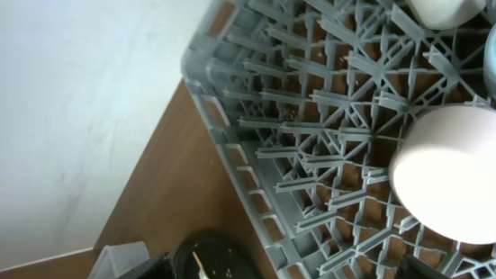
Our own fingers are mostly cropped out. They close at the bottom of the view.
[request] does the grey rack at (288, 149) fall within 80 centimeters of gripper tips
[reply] Yes.
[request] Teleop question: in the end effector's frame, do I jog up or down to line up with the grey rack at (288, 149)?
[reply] Down.
